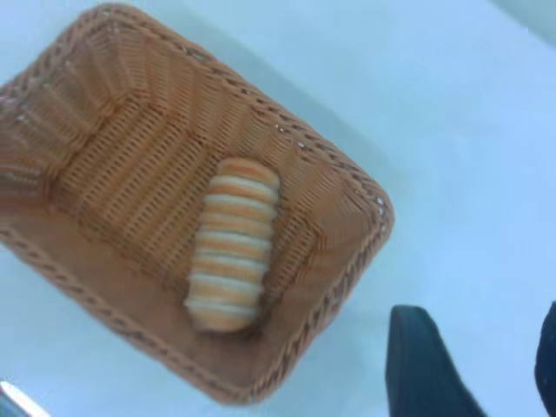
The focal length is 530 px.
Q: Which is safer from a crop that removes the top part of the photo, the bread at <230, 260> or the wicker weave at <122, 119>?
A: The bread
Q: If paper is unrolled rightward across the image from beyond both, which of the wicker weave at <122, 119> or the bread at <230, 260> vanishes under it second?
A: The bread
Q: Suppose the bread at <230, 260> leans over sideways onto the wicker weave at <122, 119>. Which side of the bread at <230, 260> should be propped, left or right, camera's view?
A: Left
